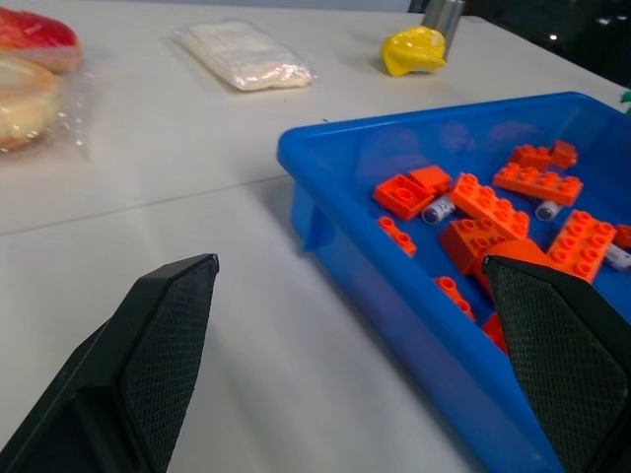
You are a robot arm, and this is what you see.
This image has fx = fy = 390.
Range to the spot at (256, 445), in inches? 5.9 inches
Hey, which is nearer the camera, the spot at (581, 446) or the spot at (6, 343)? The spot at (581, 446)
between the spot at (32, 23) and the spot at (315, 439) which is further from camera The spot at (32, 23)
